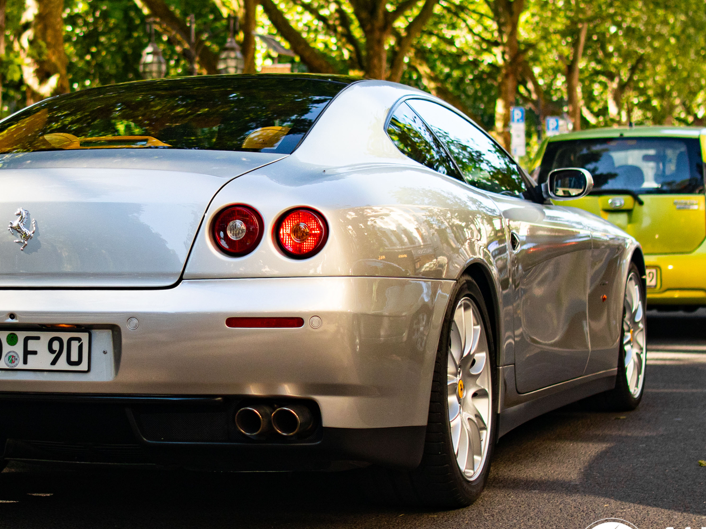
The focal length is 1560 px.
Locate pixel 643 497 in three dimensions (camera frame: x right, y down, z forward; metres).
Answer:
(0.98, 0.79, 5.44)

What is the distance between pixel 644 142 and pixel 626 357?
4.19 meters

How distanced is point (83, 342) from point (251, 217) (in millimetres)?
596

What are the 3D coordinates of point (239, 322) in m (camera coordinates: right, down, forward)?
(-0.31, 0.16, 4.28)

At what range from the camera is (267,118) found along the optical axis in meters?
5.02

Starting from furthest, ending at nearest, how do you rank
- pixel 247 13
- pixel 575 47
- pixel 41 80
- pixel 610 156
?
pixel 575 47 > pixel 247 13 > pixel 41 80 > pixel 610 156

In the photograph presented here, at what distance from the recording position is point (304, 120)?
4963 mm

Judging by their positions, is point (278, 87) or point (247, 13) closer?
point (278, 87)

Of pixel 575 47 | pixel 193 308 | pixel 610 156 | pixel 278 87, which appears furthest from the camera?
pixel 575 47

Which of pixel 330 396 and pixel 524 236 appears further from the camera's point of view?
pixel 524 236

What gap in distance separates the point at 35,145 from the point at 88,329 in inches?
38.8

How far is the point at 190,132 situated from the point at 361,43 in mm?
28390

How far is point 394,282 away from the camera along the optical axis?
456cm

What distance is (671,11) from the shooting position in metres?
34.4

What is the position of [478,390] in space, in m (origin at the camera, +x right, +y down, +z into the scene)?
(0.42, 0.43, 5.36)

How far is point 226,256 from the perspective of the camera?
172 inches

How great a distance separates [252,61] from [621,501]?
17739mm

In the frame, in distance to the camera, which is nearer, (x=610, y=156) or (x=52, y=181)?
(x=52, y=181)

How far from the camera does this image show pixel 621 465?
6120 mm

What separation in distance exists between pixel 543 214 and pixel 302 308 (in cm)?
228

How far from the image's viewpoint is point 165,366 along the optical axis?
4313 mm

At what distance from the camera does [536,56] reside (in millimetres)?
39329

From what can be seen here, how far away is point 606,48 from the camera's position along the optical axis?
39.2m
